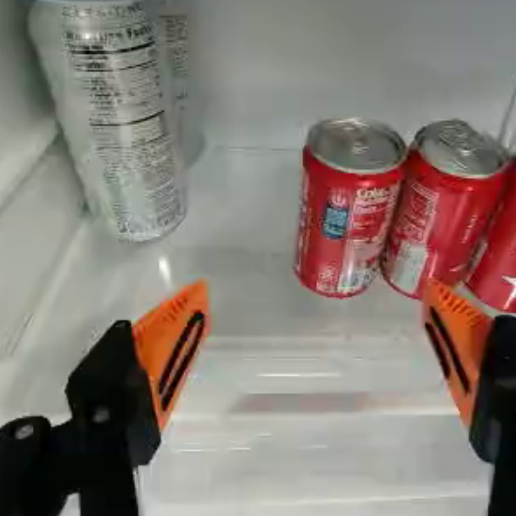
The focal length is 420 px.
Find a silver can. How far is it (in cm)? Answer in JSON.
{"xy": [91, 25], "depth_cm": 20.2}
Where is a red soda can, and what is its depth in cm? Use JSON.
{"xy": [457, 165], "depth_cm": 22.1}
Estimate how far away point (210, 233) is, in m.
0.32
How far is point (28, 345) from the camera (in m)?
0.23
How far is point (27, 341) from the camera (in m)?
0.23
